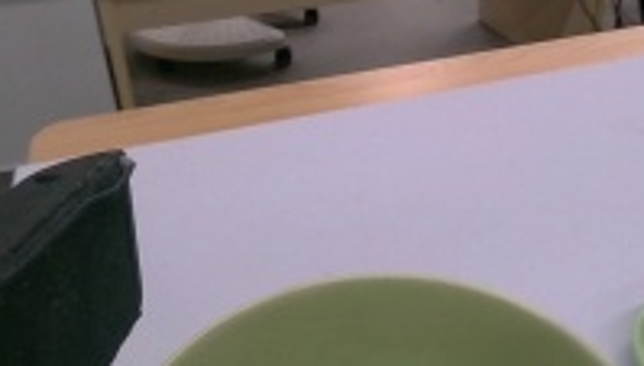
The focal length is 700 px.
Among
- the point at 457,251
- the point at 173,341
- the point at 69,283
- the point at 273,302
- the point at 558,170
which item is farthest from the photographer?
the point at 558,170

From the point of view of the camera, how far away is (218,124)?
480mm

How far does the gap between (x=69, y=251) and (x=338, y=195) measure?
0.951 feet

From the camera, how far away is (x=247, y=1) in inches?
54.04

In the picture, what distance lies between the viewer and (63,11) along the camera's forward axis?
127.7 cm

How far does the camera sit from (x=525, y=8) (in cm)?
178.4

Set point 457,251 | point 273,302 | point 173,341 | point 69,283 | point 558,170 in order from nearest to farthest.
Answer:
point 69,283 < point 273,302 < point 173,341 < point 457,251 < point 558,170

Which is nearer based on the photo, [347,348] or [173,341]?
[347,348]

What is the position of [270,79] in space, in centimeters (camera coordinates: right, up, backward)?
(-13.1, 27.0, -183.1)

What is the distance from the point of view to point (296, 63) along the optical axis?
190.2 centimetres

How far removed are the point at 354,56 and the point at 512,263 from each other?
1.688 m

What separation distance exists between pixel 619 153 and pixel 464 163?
0.298 ft

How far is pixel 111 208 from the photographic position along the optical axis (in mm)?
89

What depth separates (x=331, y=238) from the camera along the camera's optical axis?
1.101 ft

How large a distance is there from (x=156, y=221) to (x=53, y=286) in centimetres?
28.5

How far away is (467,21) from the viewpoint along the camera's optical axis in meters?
2.128

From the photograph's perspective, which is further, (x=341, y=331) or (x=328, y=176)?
(x=328, y=176)

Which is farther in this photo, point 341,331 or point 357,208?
point 357,208

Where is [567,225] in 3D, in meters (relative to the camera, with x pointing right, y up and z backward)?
(0.120, -0.020, -0.335)

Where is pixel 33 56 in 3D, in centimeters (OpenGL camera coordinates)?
(-51.7, 23.0, -130.2)

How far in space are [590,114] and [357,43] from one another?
5.395 ft

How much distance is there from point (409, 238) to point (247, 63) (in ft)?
5.320

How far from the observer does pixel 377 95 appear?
49.5 cm
